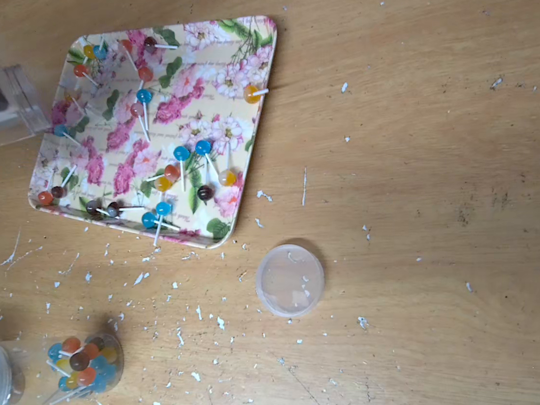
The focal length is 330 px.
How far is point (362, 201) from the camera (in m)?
0.26
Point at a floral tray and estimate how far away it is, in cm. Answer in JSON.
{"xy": [216, 122], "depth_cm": 32.4}
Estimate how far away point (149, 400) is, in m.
0.30
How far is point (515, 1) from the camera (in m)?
0.24
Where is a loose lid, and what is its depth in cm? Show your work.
Location: (290, 280)
Edge pixels: (255, 281), (325, 281)
Size in pixels = 325 - 255 = 70 px
Actual size ~ 5.9 cm
Distance = focal length * actual size / size in pixels = 330 * 5.9 / 70 = 27.8 cm
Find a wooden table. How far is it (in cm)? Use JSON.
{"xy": [494, 208], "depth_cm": 22.3}
